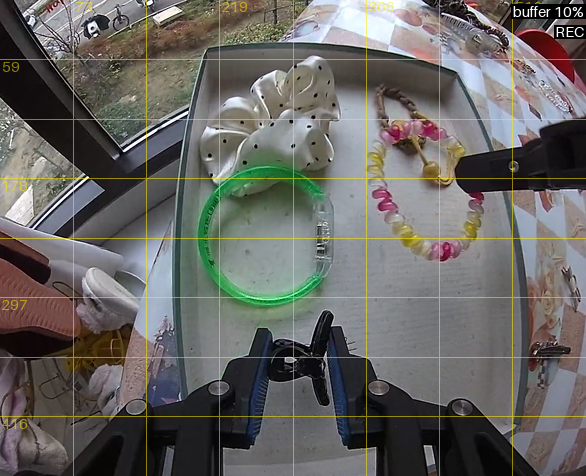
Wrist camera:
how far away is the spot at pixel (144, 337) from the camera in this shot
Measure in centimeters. 15.3 cm
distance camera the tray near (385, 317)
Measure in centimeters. 15.3 cm
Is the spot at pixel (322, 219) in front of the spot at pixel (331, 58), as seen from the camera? yes
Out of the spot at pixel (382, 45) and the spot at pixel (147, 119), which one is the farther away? the spot at pixel (147, 119)
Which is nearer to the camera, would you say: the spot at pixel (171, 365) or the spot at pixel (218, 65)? the spot at pixel (171, 365)
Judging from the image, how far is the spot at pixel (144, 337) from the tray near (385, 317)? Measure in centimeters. 15.5 cm
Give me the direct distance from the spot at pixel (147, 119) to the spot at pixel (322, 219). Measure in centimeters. 153.6 cm
